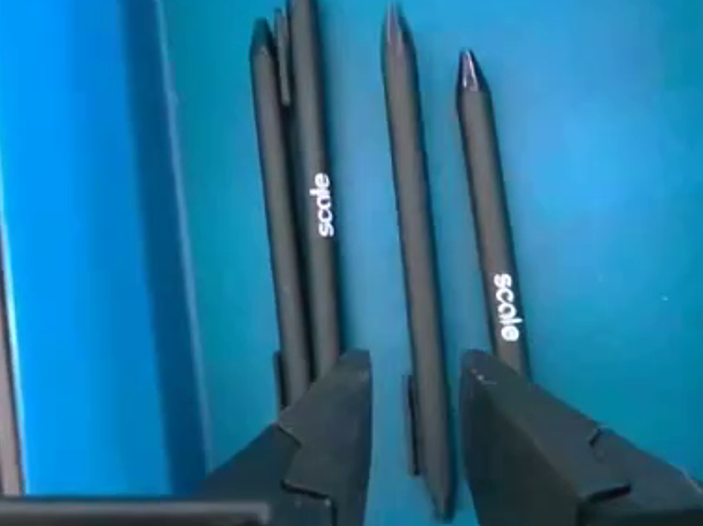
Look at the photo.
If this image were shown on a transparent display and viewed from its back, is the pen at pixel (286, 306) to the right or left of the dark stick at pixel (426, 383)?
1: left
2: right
2: right
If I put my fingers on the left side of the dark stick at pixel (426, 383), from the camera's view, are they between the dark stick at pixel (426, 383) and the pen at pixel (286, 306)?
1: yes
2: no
1: yes
